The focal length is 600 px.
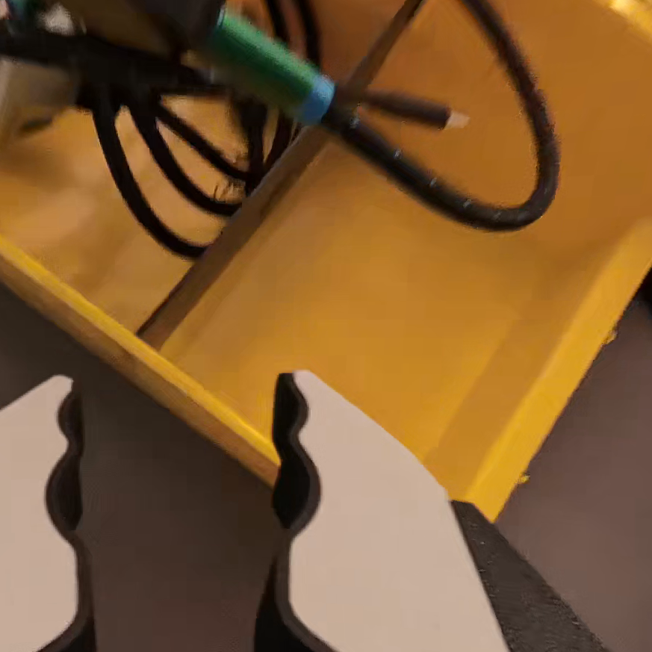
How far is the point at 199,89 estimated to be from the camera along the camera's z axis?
0.530 ft

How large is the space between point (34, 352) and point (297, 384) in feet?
0.60

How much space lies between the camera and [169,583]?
0.798 feet

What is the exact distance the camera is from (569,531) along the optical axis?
313 mm

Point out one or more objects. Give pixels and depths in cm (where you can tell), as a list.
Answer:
- black divider (285, 185)
- yellow bin (363, 325): 31.2 cm

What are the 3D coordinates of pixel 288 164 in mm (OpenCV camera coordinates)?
(-18, -62, 256)

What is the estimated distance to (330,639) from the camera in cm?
6.7

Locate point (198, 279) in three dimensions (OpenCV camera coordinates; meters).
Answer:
(-0.049, -0.017, 0.224)

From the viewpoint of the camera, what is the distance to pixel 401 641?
70mm

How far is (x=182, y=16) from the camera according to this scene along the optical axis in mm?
118

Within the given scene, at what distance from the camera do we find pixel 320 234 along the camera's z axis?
319 mm

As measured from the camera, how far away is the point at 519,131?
0.31 m
